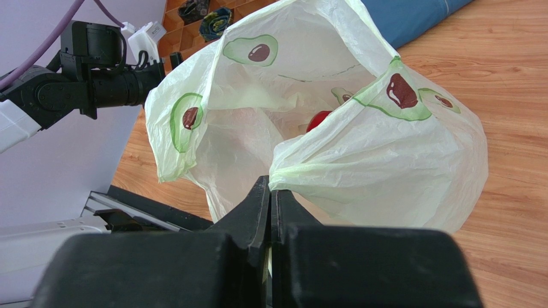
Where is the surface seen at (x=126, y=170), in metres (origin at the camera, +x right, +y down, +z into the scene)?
(-0.391, 0.047, 0.746)

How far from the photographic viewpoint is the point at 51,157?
67.7 cm

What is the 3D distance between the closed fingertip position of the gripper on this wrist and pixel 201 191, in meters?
0.498

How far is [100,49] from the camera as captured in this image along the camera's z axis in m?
0.379

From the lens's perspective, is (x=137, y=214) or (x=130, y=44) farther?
(x=137, y=214)

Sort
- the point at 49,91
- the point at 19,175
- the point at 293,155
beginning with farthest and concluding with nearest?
1. the point at 19,175
2. the point at 49,91
3. the point at 293,155

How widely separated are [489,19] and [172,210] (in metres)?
0.721

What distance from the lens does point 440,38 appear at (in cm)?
49.2

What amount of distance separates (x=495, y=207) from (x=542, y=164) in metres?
0.086

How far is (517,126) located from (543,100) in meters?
0.050

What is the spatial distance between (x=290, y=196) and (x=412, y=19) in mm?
502

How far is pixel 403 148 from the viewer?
0.466 feet

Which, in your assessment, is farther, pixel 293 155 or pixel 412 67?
pixel 412 67

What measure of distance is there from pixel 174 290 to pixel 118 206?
0.795m

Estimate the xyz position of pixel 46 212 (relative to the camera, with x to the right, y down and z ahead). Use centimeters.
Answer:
(-57.1, 15.1, 69.5)

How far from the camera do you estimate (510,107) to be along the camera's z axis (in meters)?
0.415

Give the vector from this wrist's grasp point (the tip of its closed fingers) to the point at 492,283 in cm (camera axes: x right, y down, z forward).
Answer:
(29.6, 15.7, 21.4)

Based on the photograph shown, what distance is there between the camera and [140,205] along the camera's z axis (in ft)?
2.247

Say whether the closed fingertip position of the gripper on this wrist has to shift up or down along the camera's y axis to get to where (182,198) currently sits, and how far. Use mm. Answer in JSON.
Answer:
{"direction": "down", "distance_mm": 87}

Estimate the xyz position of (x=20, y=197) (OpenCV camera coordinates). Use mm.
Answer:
(-590, 105, 646)

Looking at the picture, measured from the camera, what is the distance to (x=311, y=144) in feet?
0.446

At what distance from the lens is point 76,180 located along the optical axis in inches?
28.92

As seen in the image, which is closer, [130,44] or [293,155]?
[293,155]

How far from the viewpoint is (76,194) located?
0.746 m

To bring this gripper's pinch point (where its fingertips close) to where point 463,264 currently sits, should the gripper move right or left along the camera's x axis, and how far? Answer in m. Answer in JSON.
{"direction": "right", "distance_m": 0.023}

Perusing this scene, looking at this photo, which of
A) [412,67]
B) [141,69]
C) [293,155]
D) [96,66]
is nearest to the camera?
[293,155]

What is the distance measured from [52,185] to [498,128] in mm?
949
